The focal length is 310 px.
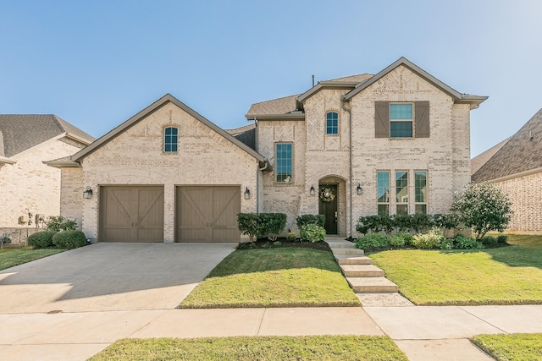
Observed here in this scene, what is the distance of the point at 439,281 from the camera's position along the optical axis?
7.40m

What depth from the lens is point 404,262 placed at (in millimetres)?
9023

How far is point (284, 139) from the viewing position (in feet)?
47.4

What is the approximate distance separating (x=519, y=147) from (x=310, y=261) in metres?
17.0

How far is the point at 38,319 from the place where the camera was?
561cm

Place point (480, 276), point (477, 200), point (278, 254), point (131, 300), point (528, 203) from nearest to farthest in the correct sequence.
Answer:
point (131, 300)
point (480, 276)
point (278, 254)
point (477, 200)
point (528, 203)

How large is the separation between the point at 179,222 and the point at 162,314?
7.62 meters

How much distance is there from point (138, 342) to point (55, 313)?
9.33 ft

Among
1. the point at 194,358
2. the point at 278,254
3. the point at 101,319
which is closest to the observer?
the point at 194,358

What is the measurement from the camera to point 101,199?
13.1m

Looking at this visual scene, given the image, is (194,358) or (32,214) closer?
(194,358)

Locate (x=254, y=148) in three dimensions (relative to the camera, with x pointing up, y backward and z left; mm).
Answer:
(1565, -15117, 803)

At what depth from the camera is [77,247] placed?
39.1 feet

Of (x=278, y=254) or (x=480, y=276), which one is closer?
(x=480, y=276)

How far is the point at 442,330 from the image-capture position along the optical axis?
4.80 m

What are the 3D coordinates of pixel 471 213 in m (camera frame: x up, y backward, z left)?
(-1.28, -12.08, -7.78)

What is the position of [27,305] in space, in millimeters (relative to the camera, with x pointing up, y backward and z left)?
(-2582, -6402, 5015)

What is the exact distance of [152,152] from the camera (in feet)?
42.9

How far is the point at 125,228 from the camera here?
1300cm

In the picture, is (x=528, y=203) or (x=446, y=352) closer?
(x=446, y=352)

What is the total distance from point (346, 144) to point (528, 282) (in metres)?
8.17

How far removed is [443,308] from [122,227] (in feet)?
38.9

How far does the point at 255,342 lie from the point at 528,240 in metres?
14.3
